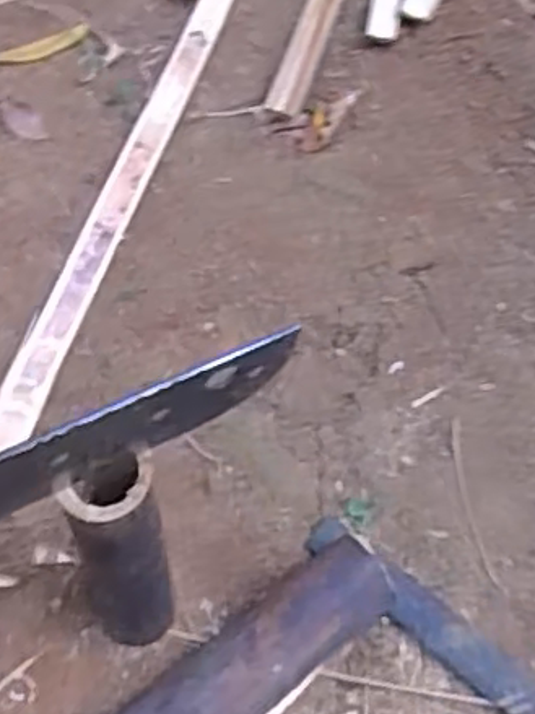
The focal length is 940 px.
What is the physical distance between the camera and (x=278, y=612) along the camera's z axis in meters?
0.641

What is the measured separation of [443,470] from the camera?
734 mm

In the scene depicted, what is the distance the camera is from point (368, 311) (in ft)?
2.580

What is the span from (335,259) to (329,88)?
202 millimetres

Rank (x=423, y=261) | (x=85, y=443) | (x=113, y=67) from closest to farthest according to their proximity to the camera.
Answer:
1. (x=85, y=443)
2. (x=423, y=261)
3. (x=113, y=67)

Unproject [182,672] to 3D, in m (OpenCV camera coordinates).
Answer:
(-0.055, 0.196, 0.632)

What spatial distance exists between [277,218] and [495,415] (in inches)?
9.76

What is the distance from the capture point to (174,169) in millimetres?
865

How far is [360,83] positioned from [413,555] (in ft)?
1.488

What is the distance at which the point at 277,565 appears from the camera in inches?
27.99

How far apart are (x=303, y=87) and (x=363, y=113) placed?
0.217ft

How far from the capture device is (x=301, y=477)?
0.740m

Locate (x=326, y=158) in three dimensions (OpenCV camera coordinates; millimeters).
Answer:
(55, -185, 867)

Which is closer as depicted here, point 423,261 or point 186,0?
point 423,261

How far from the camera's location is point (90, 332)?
2.580 feet

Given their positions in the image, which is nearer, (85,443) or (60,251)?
(85,443)

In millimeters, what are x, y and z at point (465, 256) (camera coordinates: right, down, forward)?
(171, -89, 825)

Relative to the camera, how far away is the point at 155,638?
0.674 m

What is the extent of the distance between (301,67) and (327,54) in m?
0.033

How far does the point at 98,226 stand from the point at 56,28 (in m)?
0.277

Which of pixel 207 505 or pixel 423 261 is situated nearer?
pixel 207 505

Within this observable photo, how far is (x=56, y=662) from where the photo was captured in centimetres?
67.1

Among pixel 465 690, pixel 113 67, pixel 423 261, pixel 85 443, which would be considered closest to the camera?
pixel 85 443
